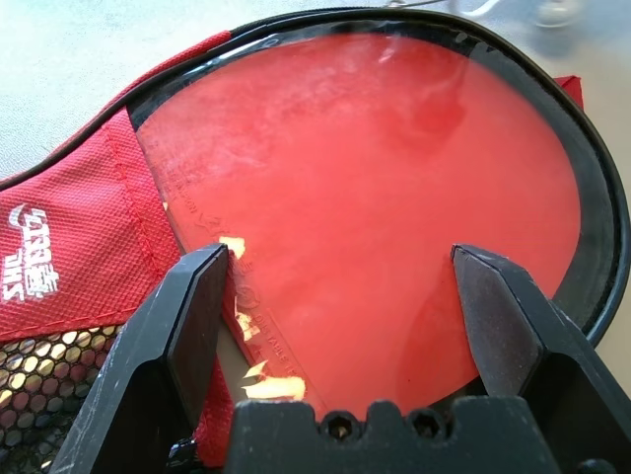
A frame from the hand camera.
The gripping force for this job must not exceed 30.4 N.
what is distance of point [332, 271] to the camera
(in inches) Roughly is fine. 5 inches
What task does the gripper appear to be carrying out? Possibly reaching for or handling the case.
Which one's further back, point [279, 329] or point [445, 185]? point [445, 185]
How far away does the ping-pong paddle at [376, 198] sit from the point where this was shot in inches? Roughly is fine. 6 inches
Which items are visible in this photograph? The view shows a red table tennis paddle in a red and black case with a clear window and a mesh section, along with two dark gripper jaws.
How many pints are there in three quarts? There are six pints in three quarts.
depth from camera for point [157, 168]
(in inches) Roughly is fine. 6 inches
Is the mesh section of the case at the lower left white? No, the mesh section at the lower left is black.
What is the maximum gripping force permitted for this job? 30.4 N.
